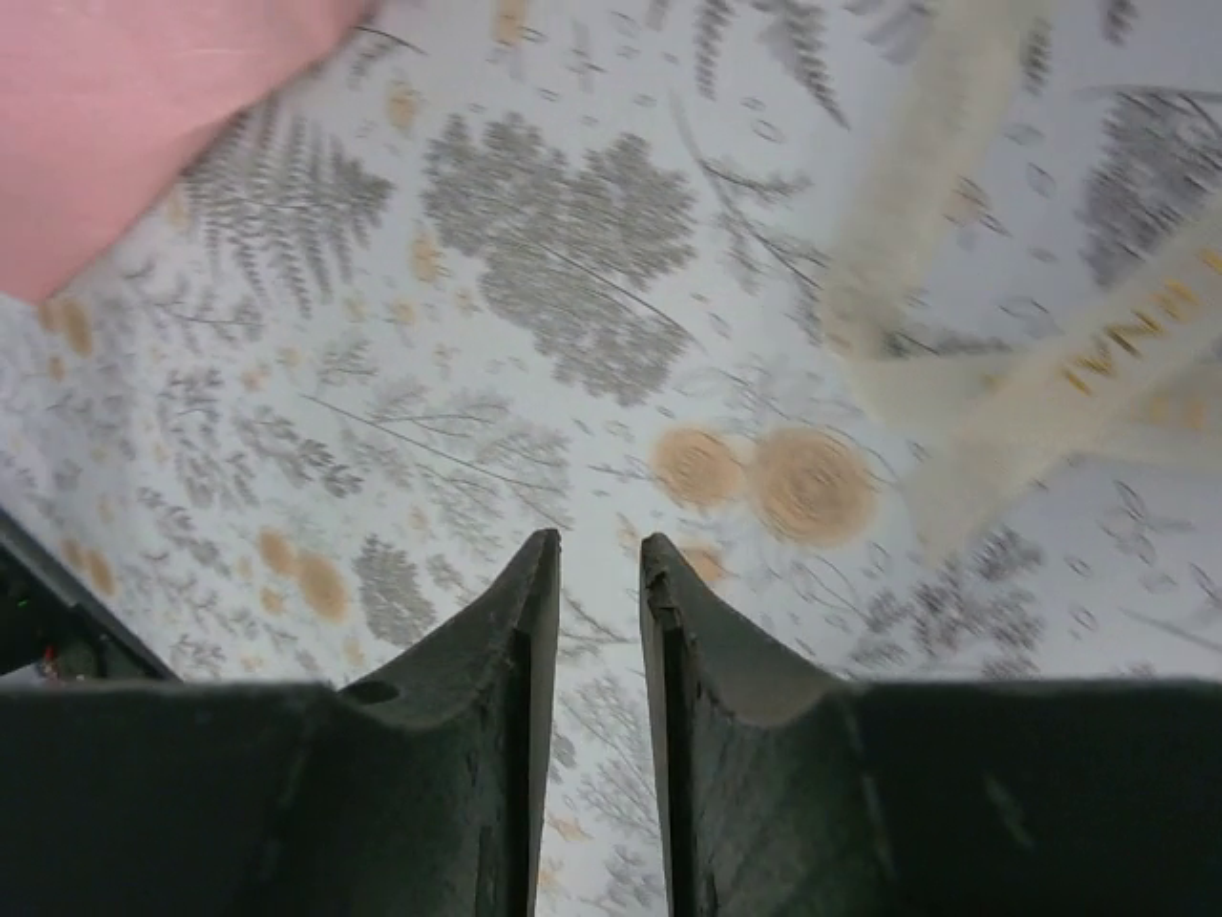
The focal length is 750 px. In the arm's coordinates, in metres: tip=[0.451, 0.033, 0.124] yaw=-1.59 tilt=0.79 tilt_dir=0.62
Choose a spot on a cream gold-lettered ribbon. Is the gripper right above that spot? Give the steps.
Cream gold-lettered ribbon: pixel (1093, 390)
Going straight down, the gripper lands at: (778, 432)
Gap right in the picture: about 0.085 m
Gap up in the picture: about 0.023 m
Picture right, in the arm's axes = (cos(yaw), sin(yaw)) = (cos(-1.59), sin(-1.59)) = (-0.019, -1.000)
Picture up, in the arm's axes = (-sin(yaw), cos(yaw)) = (1.000, -0.019)
Move = gap right * picture right + gap up * picture up = 0.085 * (-0.019, -1.000) + 0.023 * (1.000, -0.019) = (0.021, -0.085) m
New position = tip + move = (0.451, 0.033) + (0.021, -0.085) = (0.472, -0.052) m
Length of the move = sqrt(0.021^2 + (-0.085)^2) = 0.088 m
Lined up (within 0.02 m)? 0.088 >= 0.02, so no
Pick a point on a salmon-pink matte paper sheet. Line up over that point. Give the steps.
Salmon-pink matte paper sheet: pixel (117, 86)
Going straight down, the gripper lands at: (778, 432)
Gap right in the picture: about -0.308 m
Gap up in the picture: about 0.130 m
Picture right, in the arm's axes = (cos(yaw), sin(yaw)) = (cos(-1.59), sin(-1.59)) = (-0.019, -1.000)
Picture up, in the arm's axes = (-sin(yaw), cos(yaw)) = (1.000, -0.019)
Move = gap right * picture right + gap up * picture up = -0.308 * (-0.019, -1.000) + 0.130 * (1.000, -0.019) = (0.136, 0.306) m
New position = tip + move = (0.451, 0.033) + (0.136, 0.306) = (0.587, 0.339) m
Length of the move = sqrt(0.136^2 + 0.306^2) = 0.335 m
Lined up to begin with (within 0.02 m)? 0.335 >= 0.02, so no
